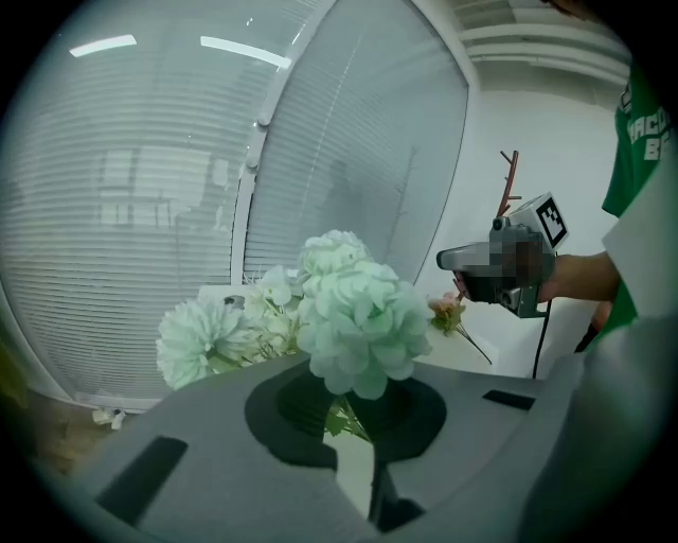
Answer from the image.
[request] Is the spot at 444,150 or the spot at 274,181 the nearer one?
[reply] spot at 274,181
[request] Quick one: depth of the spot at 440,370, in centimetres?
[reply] 6.2
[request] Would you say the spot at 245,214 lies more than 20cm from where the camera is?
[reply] yes
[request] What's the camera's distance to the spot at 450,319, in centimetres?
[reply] 45.5
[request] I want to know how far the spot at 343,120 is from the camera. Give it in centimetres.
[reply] 39.3
